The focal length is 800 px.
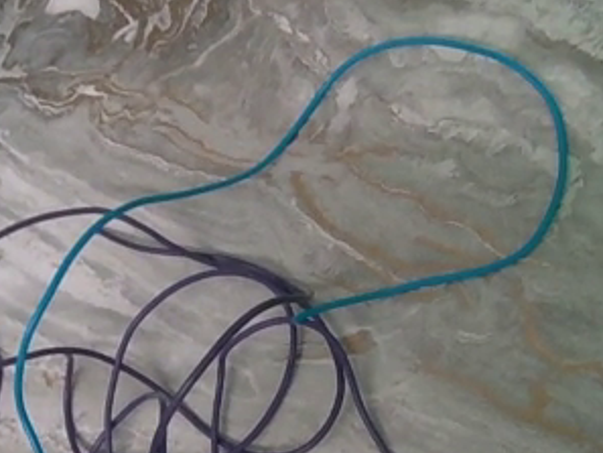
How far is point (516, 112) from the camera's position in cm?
20.9

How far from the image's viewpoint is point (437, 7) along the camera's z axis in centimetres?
22.4

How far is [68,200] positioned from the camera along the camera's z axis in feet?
0.796

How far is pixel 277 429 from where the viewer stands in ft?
0.670

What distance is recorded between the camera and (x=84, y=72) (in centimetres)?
25.4

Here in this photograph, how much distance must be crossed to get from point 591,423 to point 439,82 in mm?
96

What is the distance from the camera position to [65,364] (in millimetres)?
227

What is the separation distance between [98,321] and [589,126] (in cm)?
14.4

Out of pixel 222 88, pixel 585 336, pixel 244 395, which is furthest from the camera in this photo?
pixel 222 88

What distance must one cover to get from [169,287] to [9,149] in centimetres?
7.9

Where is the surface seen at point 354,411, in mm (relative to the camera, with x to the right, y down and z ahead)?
(13, 47, 200)

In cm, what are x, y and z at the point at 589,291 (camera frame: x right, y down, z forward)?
(6.9, 1.6, 19.2)

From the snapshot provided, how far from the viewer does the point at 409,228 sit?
0.685 ft

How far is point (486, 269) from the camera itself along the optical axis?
0.200 meters

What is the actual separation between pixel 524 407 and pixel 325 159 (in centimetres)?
8.3

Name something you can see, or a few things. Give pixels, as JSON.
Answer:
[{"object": "teal-blue cable", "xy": [563, 173]}]

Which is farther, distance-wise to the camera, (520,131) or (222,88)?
(222,88)

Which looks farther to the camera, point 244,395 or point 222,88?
point 222,88
